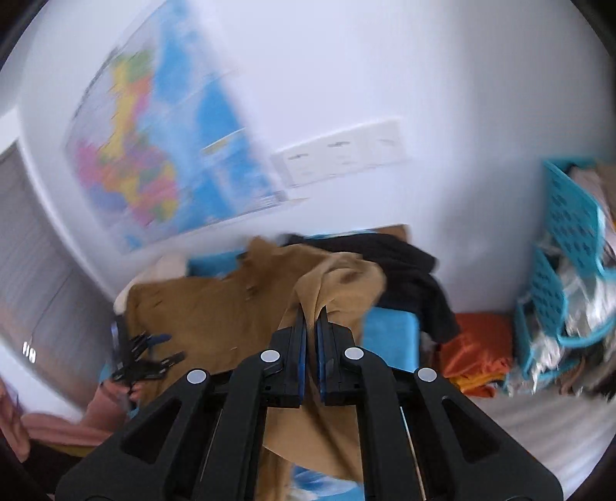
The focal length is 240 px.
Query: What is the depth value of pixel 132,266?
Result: Roughly 90.8 cm.
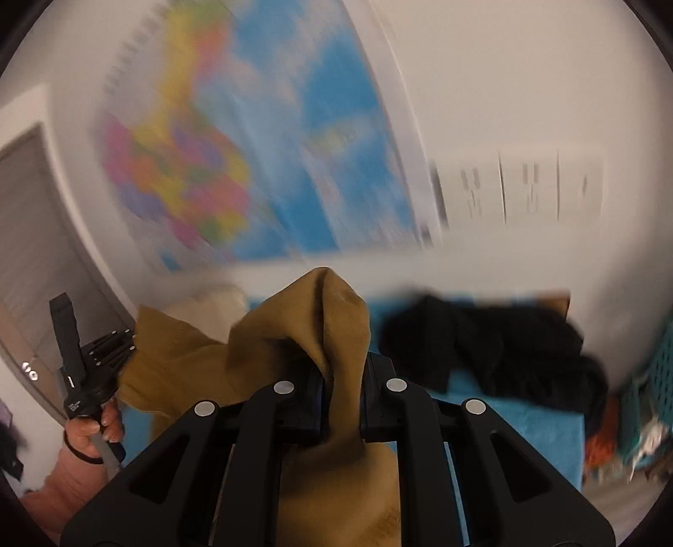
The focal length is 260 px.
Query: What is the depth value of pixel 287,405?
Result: Roughly 7.1 cm.
